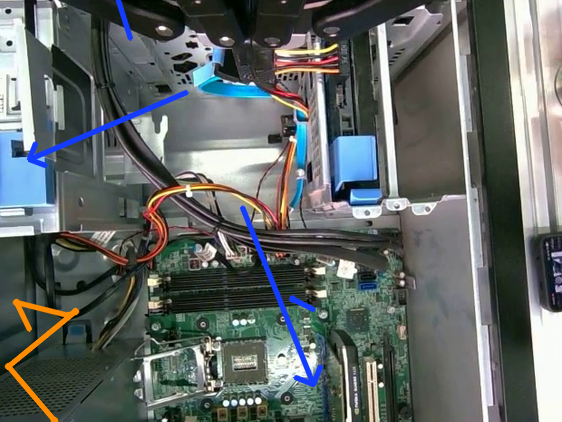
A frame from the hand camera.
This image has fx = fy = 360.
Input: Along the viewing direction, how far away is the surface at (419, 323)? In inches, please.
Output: approx. 12.9 in
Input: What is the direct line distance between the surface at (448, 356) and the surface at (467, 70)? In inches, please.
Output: approx. 8.4 in
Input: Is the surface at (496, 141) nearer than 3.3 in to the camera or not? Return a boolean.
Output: false
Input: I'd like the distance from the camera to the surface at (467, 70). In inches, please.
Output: approx. 8.0 in
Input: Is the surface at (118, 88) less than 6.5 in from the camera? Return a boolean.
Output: false
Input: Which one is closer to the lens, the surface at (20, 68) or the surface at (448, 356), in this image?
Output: the surface at (20, 68)
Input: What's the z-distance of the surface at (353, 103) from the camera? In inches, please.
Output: approx. 8.4 in
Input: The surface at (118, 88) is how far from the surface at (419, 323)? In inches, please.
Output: approx. 13.1 in
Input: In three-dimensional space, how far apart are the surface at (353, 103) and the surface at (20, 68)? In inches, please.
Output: approx. 6.7 in
